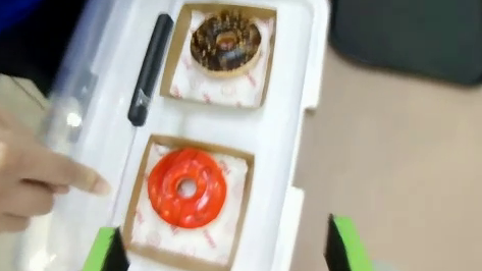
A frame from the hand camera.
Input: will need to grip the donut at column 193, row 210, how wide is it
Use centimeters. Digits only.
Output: 8.8
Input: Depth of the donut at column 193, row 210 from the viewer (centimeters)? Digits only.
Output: 40.1
